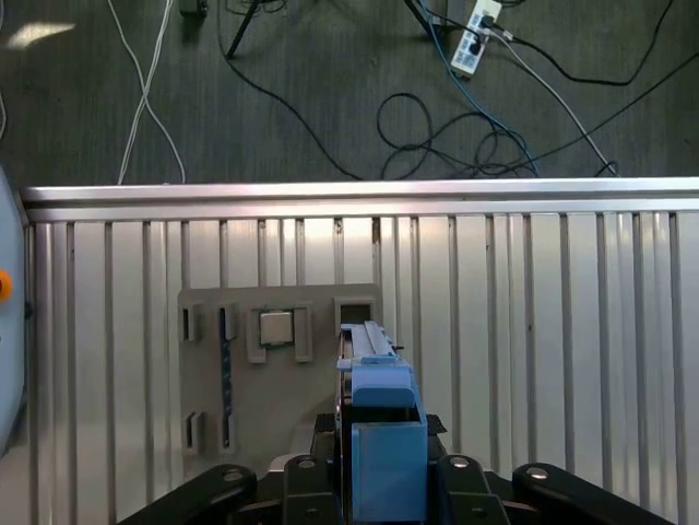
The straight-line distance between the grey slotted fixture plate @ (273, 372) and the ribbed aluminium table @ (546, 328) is 11.4 in.
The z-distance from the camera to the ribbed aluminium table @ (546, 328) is 18.0 in.
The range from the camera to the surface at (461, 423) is 17.8 in.
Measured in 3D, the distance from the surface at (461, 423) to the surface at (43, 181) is 55.0 in.
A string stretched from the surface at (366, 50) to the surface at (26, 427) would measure 49.2 in.
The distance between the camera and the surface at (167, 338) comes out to 17.7 in.
